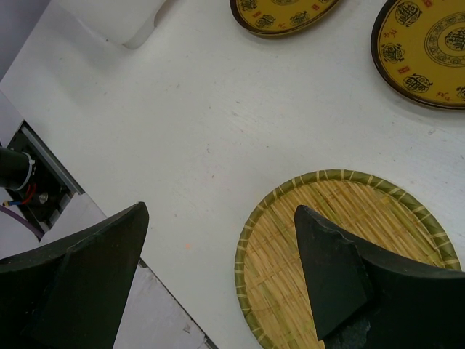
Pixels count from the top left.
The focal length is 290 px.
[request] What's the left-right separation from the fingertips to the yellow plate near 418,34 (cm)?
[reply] right: 18.1 cm
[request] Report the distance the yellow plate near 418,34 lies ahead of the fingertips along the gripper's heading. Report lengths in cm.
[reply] around 19.4 cm
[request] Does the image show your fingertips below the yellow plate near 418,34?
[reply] yes
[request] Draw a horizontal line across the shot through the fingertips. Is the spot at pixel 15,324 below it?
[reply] yes
